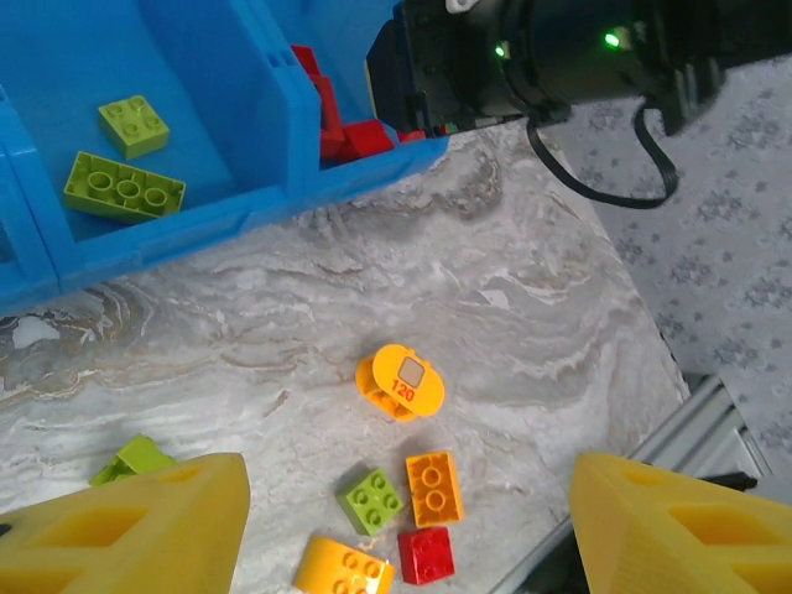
Should the operator aim the camera further left or right to push the lime green brick at (x=108, y=188) out of the frame sooner?
Answer: right
If the arm reached for the image centre instead of the lime green brick at (x=108, y=188), which way would it be off from the lime green brick at (x=108, y=188), right or left?
Answer: right
